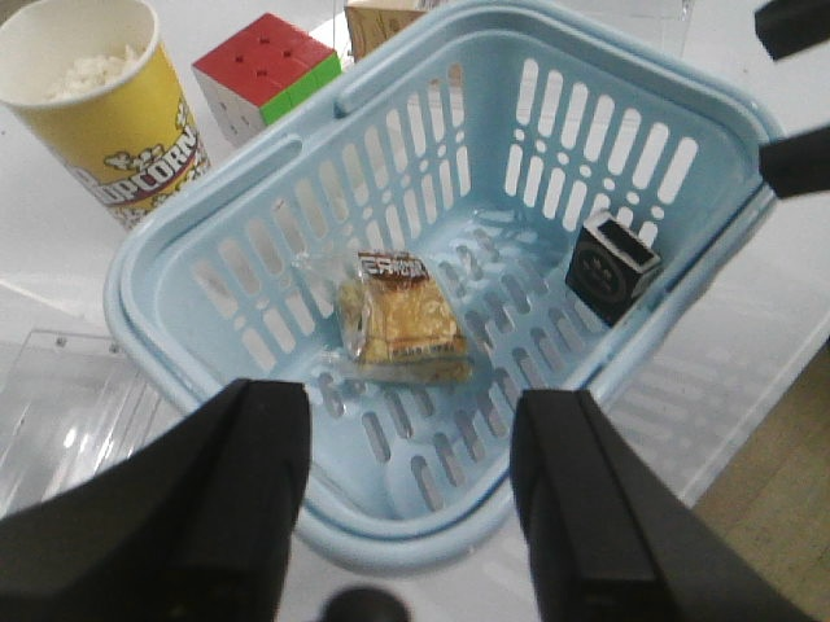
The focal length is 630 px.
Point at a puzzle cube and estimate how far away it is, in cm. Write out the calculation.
Location: (266, 71)
Endpoints: (210, 109), (311, 37)
Apparent size = √((311 − 210)² + (109 − 37)²) = 124 px
True size ≈ 11.0 cm
Depth = focal length × true size ÷ apparent size = 630 × 11.0 ÷ 124 = 55.9 cm
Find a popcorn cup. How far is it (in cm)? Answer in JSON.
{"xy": [103, 105], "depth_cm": 40.7}
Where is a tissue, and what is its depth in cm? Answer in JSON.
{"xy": [612, 268], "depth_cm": 42.4}
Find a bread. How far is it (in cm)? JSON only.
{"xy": [400, 320], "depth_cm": 41.8}
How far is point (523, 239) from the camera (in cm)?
52.1
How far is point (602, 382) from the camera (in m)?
0.26
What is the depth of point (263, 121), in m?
0.51
